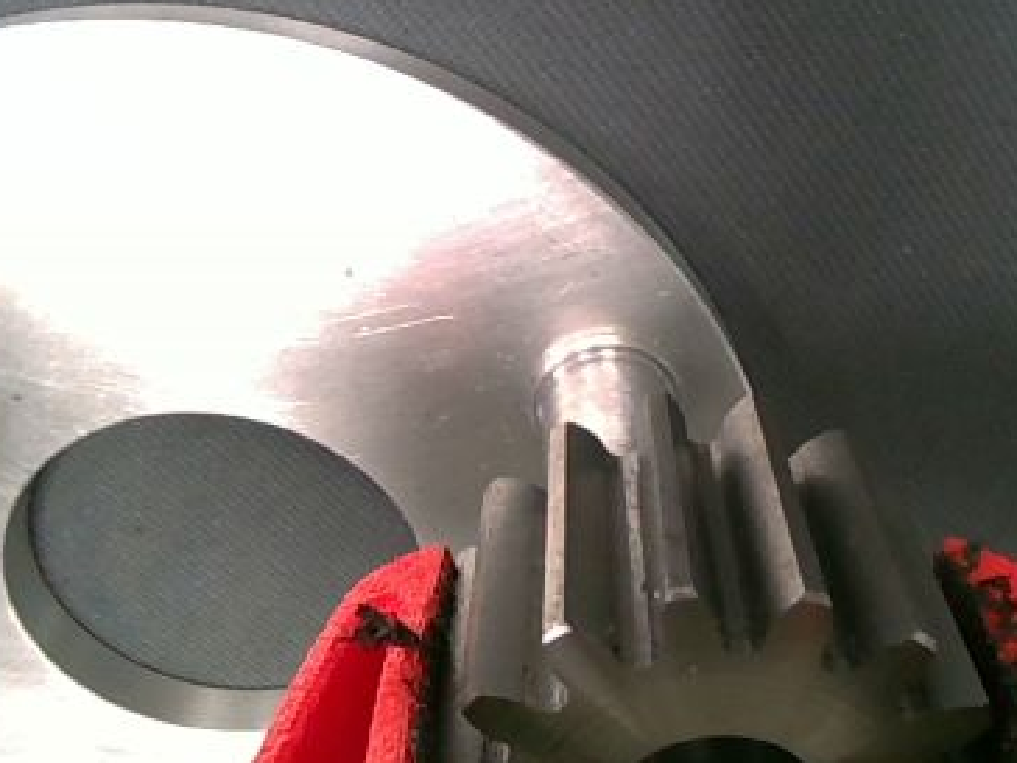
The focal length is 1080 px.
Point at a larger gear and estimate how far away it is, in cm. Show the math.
Location: (719, 697)
Edges: (460, 662), (988, 717)
Size in pixels = √((988 - 460)² + (717 - 662)²) = 531 px
Physical size ≈ 3.7 cm
Distance = focal length · physical size / size in pixels = 1080 · 3.7 / 531 = 7.5 cm
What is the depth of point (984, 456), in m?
0.141
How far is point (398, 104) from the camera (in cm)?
10.8
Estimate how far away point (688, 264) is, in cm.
12.4
